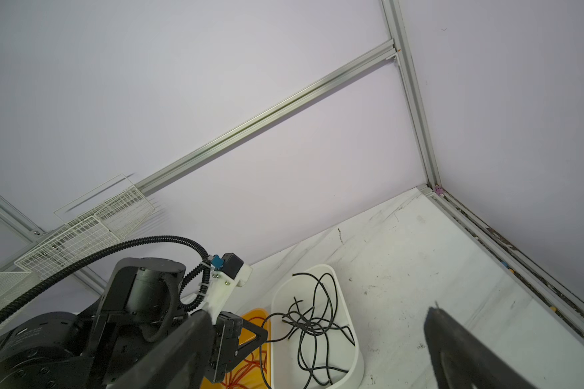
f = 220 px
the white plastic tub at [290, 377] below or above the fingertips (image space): Below.
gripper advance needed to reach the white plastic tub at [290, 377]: 16.9 cm.
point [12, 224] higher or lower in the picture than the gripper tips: Higher.
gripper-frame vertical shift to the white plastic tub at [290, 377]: Down by 39.4 cm.
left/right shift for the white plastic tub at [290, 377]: Left by 4.6 cm.
